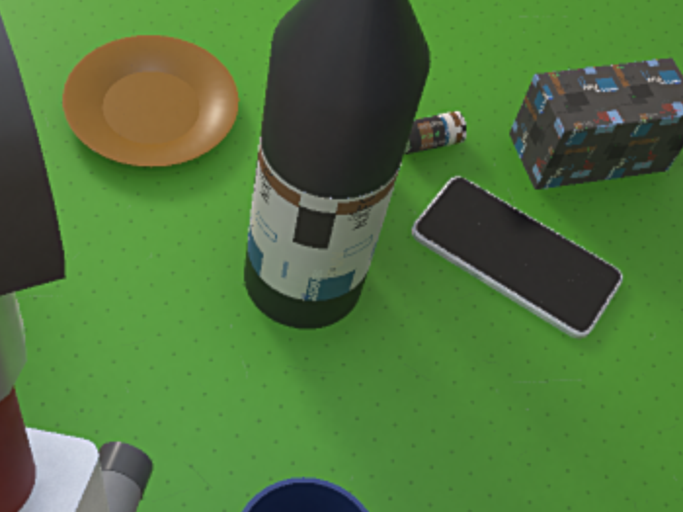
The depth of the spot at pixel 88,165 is 782 mm.
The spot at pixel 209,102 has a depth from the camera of 823 mm.
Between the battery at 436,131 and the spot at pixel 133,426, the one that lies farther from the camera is the battery at 436,131.
